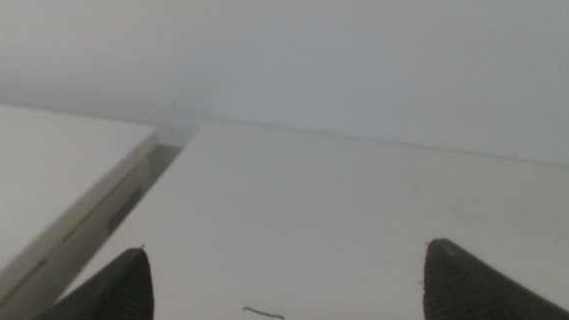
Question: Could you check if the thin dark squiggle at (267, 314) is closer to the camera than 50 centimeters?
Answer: Yes

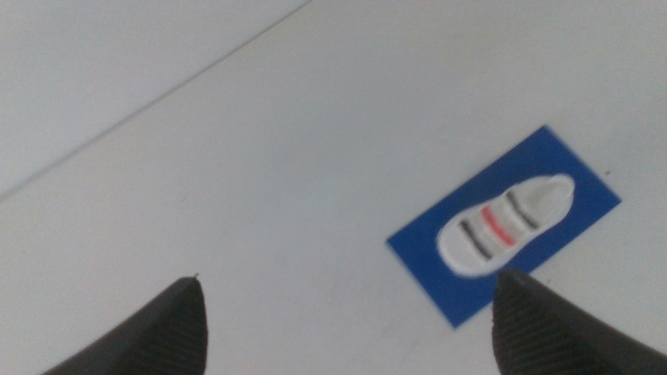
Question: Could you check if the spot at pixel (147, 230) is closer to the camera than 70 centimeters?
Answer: Yes

